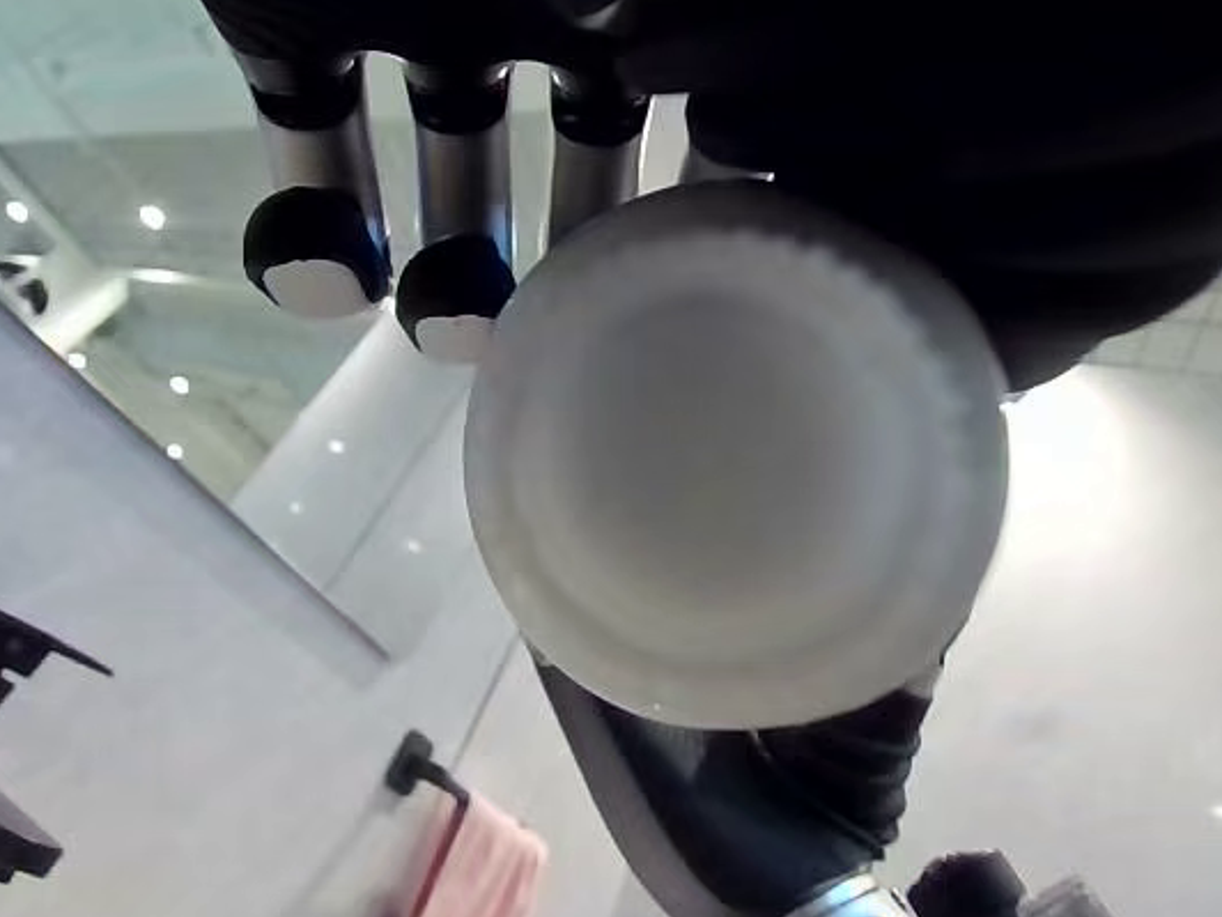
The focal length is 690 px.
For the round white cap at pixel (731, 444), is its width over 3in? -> no
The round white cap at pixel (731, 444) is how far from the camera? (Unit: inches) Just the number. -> 3.0
